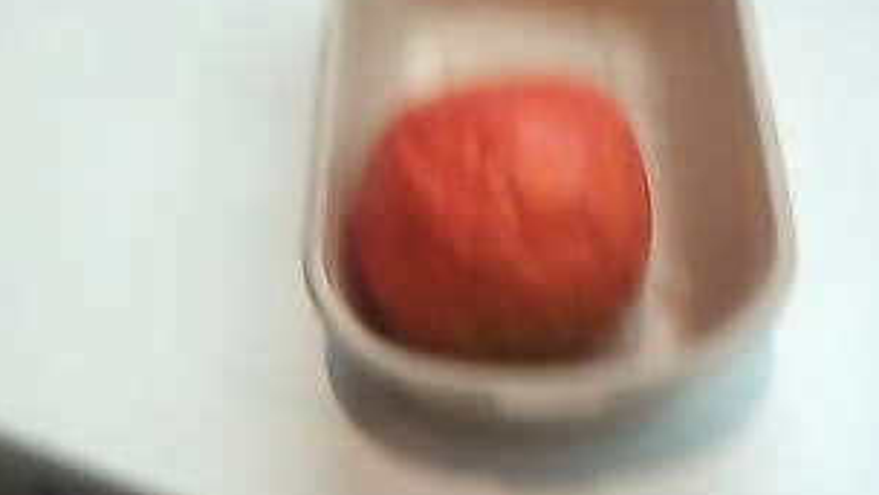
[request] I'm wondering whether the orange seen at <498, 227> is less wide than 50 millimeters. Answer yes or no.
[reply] no
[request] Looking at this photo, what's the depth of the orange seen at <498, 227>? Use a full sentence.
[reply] From where the picture was taken, the orange seen at <498, 227> is about 0.292 meters away.
